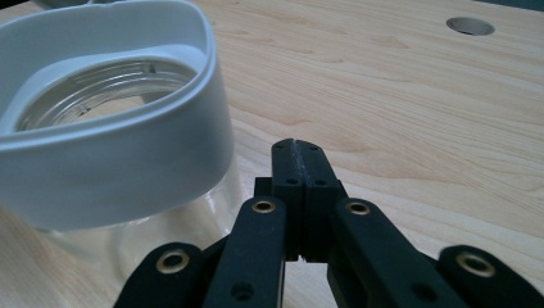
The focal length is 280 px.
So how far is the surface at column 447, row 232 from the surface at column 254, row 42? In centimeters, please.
26.0 cm

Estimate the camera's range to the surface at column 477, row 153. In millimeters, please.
206 mm

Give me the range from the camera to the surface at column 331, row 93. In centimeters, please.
25.3 cm

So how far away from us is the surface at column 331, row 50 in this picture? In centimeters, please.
30.0 cm

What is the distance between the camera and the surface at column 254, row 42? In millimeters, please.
315 mm

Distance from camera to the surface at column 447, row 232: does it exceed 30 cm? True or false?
False

